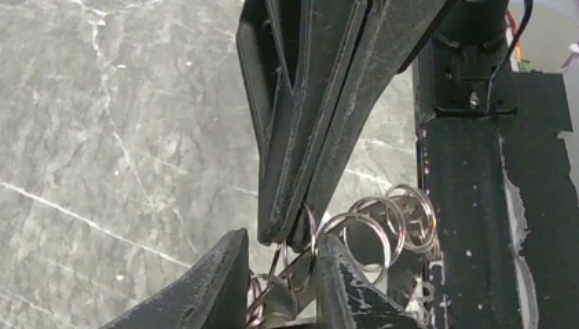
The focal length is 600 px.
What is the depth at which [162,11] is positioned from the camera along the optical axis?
627 mm

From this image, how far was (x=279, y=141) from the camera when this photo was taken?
16.1 cm

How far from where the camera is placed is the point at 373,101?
0.493 ft

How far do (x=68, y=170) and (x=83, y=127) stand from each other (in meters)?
0.047

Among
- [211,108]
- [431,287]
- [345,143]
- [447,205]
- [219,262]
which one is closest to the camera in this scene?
[219,262]

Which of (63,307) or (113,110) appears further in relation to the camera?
(113,110)

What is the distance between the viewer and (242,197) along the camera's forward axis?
0.479 metres

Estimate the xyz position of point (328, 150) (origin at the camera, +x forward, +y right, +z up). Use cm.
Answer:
(15.1, 1.0, 0.3)

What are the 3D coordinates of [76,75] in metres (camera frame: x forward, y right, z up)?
(0.583, -0.207, 0.087)

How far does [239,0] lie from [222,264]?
54.3 cm

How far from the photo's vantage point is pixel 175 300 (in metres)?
0.098

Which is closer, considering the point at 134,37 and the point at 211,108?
the point at 211,108

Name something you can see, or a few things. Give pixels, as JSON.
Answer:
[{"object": "keyring", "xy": [384, 227]}]

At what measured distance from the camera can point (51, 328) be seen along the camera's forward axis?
42.8 centimetres

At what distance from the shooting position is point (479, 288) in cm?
41.0

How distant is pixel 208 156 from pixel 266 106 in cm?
33.5

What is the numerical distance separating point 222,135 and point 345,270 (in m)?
0.414

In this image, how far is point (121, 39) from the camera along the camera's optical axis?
607 mm
